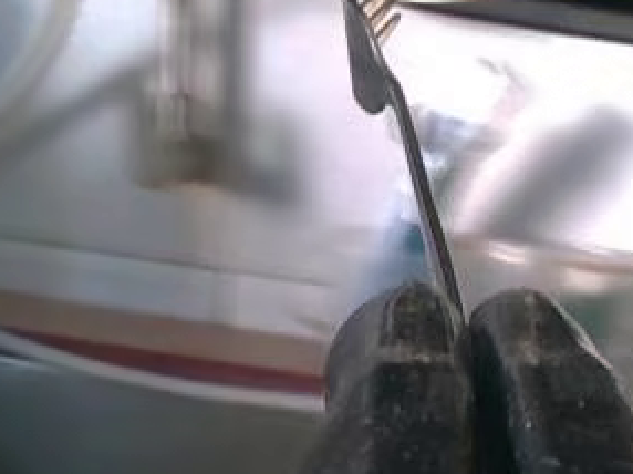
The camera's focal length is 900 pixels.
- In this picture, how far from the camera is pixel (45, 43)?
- 585 millimeters
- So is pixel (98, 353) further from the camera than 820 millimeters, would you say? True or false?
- false
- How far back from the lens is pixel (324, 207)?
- 564 millimeters
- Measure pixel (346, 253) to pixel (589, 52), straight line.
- 183 millimeters
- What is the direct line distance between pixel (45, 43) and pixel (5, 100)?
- 47 millimeters
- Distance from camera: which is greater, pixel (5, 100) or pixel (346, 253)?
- pixel (5, 100)
